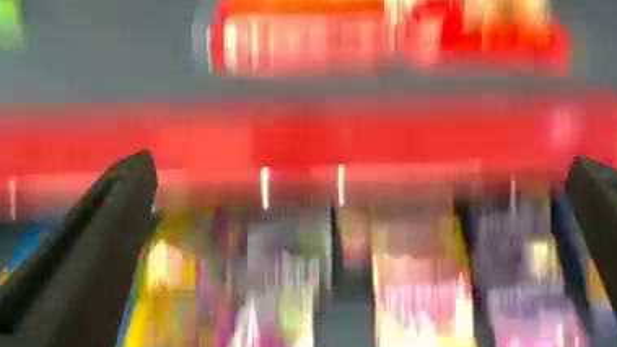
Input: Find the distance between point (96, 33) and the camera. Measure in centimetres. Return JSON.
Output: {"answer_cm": 27.9}
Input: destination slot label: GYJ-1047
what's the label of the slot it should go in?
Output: GYJ-1047
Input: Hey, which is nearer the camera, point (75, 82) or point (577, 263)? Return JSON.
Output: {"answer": "point (75, 82)"}
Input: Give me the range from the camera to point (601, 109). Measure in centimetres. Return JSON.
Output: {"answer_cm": 24.4}
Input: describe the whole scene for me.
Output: the shot is heavily blurred by motion, with a bright red horizontal band running across it. below the band there's a row of colorful things that look like packages, in yellow, pink, white and purple, and above it something red and white sits on a grey surface. dark gripper fingers poke in from the left and right edges.
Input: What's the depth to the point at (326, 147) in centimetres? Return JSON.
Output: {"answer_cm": 24.6}
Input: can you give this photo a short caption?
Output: motion-blurred view of colorful packages
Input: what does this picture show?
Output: it's a blurry close view of what looks like a store shelf with a red edge and colorful packages, seen between two dark gripper fingers.
